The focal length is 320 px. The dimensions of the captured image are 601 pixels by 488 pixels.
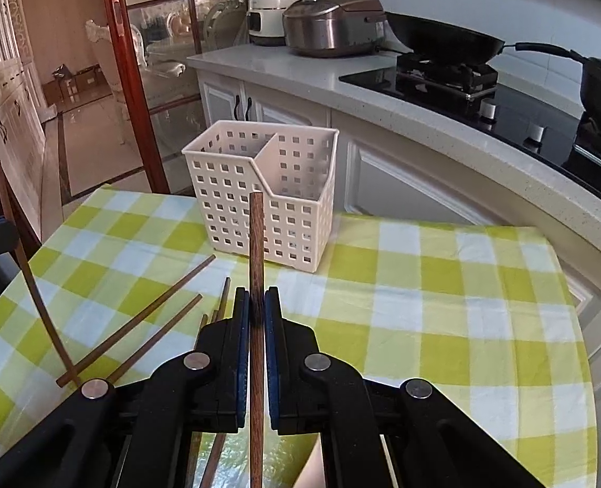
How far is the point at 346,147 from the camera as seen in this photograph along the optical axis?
0.706 metres

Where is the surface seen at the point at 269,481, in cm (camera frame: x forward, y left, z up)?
(21.4, 1.7, -19.7)

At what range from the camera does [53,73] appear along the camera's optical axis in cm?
360.2

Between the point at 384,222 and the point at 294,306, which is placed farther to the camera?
the point at 384,222

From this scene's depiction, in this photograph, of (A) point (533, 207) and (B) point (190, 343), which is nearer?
(B) point (190, 343)

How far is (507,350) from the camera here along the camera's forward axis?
29.0 cm

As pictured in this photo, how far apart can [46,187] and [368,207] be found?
244.9 cm

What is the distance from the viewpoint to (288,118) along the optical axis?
0.825m

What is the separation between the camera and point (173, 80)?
4.084 feet

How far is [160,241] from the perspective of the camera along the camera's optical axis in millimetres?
426

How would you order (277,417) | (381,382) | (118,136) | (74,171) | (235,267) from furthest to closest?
(118,136) → (74,171) → (235,267) → (381,382) → (277,417)

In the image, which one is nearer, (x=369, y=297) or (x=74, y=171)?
(x=369, y=297)

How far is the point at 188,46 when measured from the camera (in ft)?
3.928

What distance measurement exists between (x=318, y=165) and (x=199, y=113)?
51.19 inches

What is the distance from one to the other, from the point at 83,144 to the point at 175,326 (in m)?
3.096

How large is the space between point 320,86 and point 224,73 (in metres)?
0.449

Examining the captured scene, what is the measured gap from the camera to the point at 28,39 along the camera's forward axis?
2.767 m

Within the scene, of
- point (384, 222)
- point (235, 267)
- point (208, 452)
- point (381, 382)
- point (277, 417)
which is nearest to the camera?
point (277, 417)

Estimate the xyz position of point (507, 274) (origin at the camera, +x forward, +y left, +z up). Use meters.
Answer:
(0.367, -0.278, -0.045)

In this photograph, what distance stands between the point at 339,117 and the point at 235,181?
0.435 meters

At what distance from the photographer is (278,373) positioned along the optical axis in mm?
79

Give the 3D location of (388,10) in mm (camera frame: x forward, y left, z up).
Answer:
(936, -358, 841)

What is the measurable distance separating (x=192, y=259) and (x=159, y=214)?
12.6 cm
